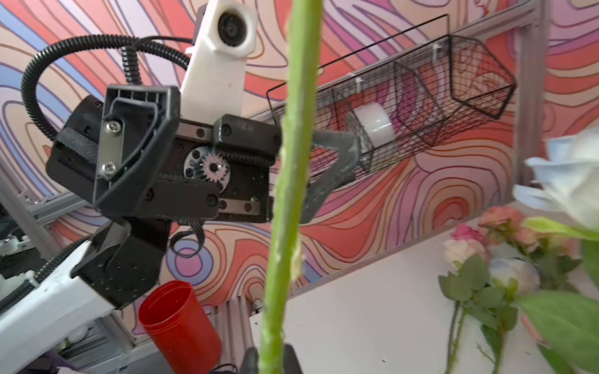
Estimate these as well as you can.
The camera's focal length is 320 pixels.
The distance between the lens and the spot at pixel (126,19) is 19.1 inches.
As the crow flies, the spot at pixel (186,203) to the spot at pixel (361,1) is 20.9 inches.
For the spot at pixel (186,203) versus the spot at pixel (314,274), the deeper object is the spot at pixel (314,274).
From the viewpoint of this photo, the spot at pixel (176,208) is 7.3 inches away.
